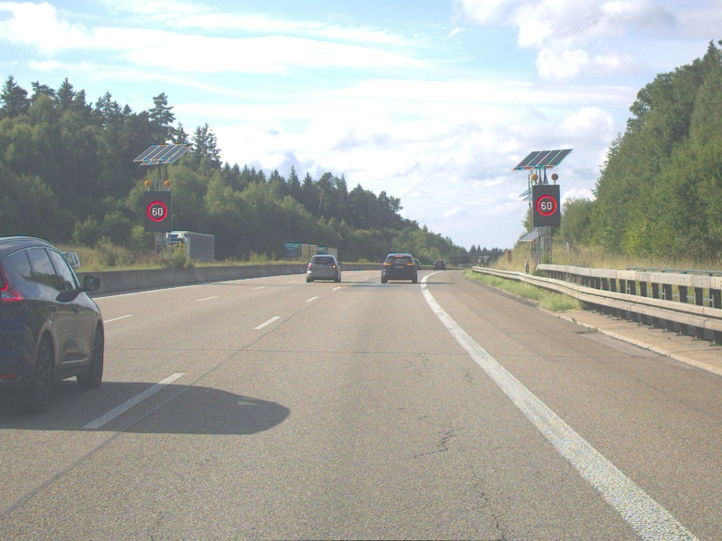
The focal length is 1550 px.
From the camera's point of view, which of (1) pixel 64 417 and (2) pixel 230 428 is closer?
(2) pixel 230 428

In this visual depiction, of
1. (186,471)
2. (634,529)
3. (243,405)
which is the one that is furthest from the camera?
(243,405)

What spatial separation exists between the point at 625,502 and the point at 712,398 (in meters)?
7.36

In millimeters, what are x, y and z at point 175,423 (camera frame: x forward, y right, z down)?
(13899, -1666, 1361)

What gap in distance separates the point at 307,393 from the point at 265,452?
206 inches

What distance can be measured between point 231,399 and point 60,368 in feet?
7.99

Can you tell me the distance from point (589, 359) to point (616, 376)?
299 cm

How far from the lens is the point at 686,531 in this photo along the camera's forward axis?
863 centimetres

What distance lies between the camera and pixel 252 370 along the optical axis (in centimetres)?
1989

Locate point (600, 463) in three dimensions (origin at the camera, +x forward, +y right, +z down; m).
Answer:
(11.47, 1.78, 1.42)

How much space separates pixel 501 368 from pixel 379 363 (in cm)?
173

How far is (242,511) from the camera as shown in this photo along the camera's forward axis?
9.15m

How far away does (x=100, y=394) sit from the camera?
655 inches

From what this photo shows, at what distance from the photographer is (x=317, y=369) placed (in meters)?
20.3

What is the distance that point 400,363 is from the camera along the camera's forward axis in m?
21.2

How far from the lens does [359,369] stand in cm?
2024

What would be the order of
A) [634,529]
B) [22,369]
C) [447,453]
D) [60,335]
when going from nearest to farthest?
1. [634,529]
2. [447,453]
3. [22,369]
4. [60,335]

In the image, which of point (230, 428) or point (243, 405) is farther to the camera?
point (243, 405)

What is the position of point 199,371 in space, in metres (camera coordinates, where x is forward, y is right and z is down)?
(19.76, -2.06, 1.28)

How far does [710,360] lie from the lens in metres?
21.3

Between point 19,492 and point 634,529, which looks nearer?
point 634,529

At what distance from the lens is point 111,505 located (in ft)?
30.5

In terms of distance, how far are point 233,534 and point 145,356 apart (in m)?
14.4
